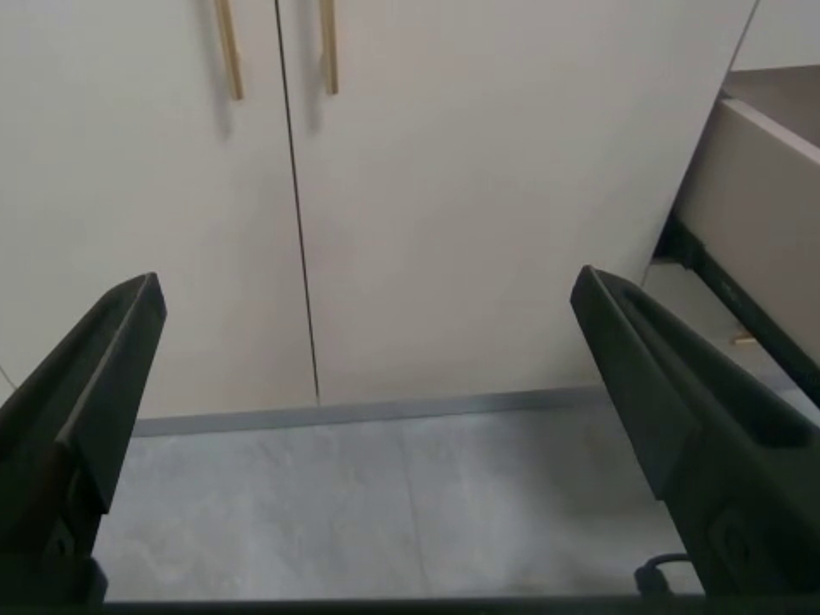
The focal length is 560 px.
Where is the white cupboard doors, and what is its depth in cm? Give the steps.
Position in the image: (468, 173)
Edge pixels: (301, 201), (672, 201)
Span in the image = 672 - 301 = 371 px
Real span ≈ 40.0 cm
Depth = focal length · real span / span in the image = 560 · 40.0 / 371 = 60.4 cm
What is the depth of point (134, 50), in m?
0.460
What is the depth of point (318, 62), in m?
0.480
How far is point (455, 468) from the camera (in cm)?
82.9
